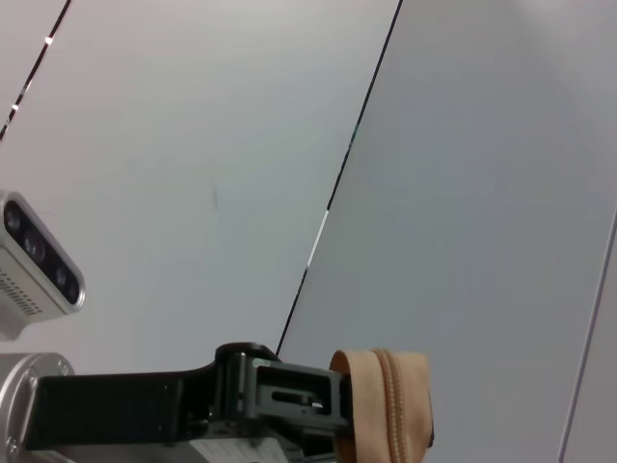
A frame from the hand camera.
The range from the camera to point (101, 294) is 700 mm.
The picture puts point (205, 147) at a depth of 756 mm.
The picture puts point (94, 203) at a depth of 689 mm.
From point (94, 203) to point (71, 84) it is 136 mm.
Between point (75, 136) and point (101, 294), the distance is 187 mm.
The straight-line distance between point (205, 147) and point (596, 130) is 456 mm.
